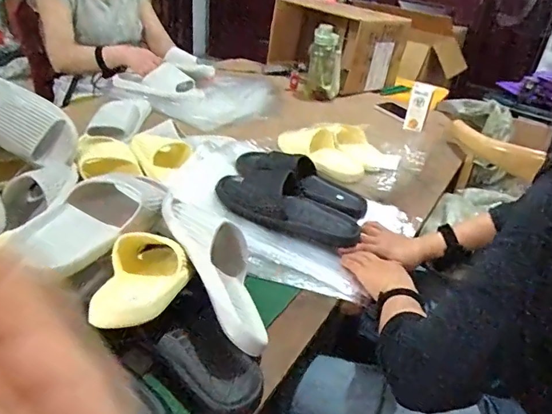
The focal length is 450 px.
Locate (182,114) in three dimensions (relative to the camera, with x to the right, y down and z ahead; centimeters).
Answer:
(-27.4, -27.4, 132.3)

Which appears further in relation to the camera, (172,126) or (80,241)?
(172,126)

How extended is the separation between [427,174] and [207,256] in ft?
2.196

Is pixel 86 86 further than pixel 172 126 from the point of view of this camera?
Yes

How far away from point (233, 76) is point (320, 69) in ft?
0.906

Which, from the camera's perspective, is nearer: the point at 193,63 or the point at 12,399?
the point at 12,399

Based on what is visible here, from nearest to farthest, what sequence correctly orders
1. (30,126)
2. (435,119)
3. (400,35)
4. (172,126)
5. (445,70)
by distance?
1. (30,126)
2. (172,126)
3. (435,119)
4. (400,35)
5. (445,70)

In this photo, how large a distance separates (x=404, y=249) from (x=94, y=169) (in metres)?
0.569

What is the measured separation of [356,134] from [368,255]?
18.05 inches

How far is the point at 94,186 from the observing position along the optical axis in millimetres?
670

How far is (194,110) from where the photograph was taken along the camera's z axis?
4.355 ft

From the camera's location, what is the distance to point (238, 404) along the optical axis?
513mm

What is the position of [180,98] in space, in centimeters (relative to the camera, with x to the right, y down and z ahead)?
(-28.4, -32.3, 133.9)

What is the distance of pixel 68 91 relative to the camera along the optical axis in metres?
1.547

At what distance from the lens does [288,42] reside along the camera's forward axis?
5.653 ft

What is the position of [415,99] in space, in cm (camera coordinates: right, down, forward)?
(38.2, -29.4, 121.5)

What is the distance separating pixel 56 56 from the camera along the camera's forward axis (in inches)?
56.45

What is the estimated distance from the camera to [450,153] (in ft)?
3.860

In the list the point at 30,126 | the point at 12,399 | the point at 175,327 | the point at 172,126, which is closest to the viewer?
the point at 12,399

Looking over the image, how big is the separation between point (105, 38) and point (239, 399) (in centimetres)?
135.6

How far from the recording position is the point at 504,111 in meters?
1.257

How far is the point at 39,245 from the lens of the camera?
1.884 ft

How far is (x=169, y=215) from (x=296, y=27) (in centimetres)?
128.1
